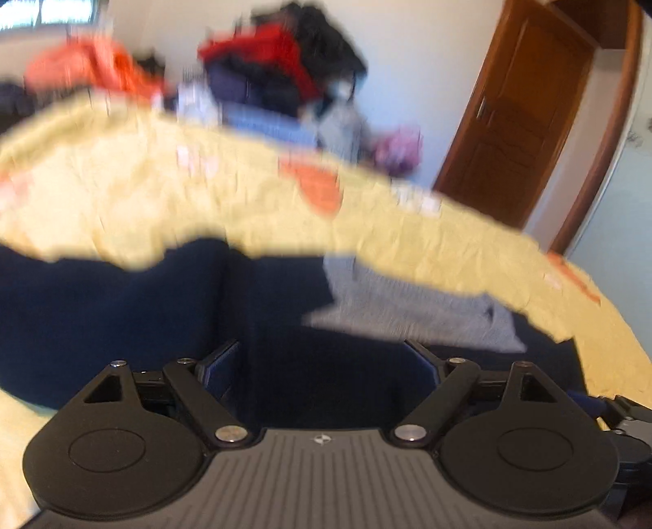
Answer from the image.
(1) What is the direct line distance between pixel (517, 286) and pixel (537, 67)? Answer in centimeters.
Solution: It comes to 229.2 centimeters.
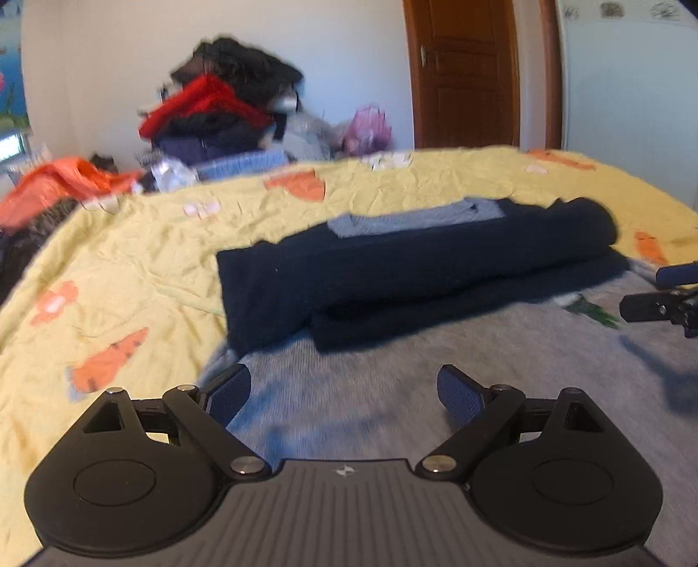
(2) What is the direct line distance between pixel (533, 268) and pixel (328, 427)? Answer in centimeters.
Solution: It comes to 20.8 centimeters.
